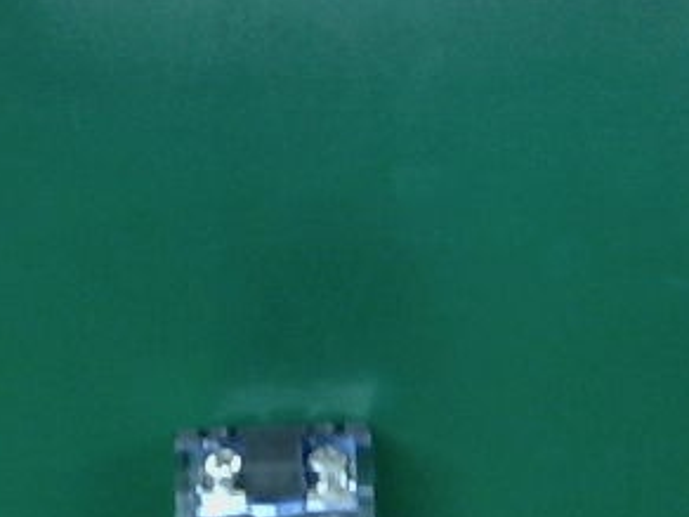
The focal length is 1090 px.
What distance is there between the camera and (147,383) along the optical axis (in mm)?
185

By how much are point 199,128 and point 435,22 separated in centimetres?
4.3

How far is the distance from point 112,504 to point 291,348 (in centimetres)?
4.1

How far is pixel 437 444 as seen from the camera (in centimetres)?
18.3

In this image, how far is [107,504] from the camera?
18.5cm

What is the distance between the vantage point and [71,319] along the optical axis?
0.185 meters

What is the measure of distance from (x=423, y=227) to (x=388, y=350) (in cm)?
2.1

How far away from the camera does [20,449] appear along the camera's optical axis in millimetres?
185

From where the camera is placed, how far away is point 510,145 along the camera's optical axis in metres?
0.182

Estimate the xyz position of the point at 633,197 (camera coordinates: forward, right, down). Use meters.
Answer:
(0.181, 0.047, -0.010)

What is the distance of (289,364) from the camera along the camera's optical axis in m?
0.184

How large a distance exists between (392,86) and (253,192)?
29mm

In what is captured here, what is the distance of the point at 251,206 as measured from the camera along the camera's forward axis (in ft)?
0.604

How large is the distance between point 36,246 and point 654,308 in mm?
104

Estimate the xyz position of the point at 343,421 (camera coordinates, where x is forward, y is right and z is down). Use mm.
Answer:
(184, 0, 28)

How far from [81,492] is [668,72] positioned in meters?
0.121

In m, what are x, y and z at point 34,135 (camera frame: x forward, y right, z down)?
(0.186, -0.053, -0.021)

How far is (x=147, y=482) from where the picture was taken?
0.185 m
